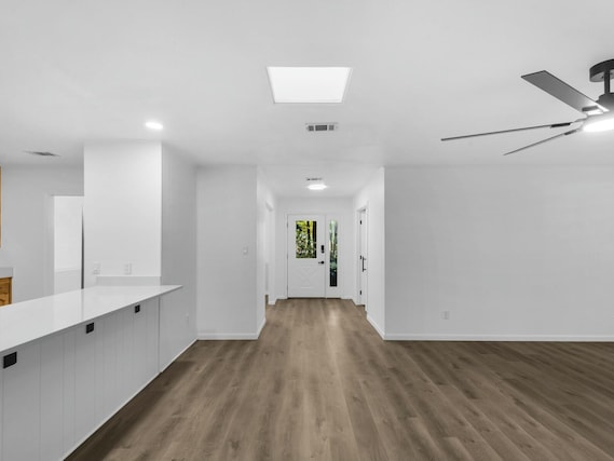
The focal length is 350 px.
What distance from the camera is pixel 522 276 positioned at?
4769 millimetres

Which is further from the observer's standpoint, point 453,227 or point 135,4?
point 453,227

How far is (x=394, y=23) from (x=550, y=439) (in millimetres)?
2841

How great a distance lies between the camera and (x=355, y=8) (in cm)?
154

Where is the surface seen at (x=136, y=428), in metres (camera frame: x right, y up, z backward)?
(-1.23, -1.43, -2.52)

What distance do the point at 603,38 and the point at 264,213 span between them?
15.9ft

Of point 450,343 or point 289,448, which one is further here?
point 450,343

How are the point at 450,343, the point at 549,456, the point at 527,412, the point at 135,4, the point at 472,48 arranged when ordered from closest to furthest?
1. the point at 135,4
2. the point at 472,48
3. the point at 549,456
4. the point at 527,412
5. the point at 450,343

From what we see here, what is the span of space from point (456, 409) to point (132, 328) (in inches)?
111

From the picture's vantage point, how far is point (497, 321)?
4.78 metres

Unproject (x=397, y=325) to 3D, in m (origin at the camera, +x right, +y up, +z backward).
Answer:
(1.26, -1.32, -4.81)

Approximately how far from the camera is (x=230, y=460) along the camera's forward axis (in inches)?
85.0

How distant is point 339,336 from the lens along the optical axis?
16.5ft

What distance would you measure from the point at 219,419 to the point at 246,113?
2394mm

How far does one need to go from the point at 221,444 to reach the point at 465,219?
406cm

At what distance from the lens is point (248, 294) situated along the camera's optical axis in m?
4.72

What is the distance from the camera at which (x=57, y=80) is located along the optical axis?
223cm

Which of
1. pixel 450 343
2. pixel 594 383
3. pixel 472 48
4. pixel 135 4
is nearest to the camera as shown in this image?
pixel 135 4

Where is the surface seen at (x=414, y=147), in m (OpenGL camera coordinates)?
(1.19, 0.91, -3.80)

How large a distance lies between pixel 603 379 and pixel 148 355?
4.50m

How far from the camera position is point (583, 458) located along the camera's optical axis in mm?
2179

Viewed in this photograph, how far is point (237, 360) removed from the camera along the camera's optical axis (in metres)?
3.96

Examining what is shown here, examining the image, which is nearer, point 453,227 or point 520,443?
point 520,443
